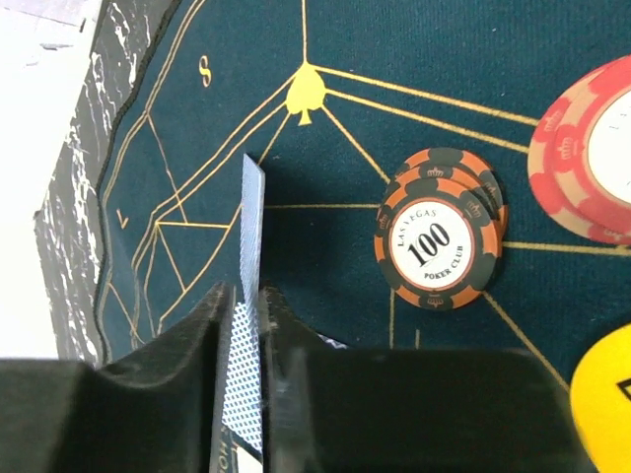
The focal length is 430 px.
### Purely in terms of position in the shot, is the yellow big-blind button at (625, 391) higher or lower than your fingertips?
lower

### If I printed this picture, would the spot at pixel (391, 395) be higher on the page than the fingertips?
no

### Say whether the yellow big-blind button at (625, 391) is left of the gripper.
no

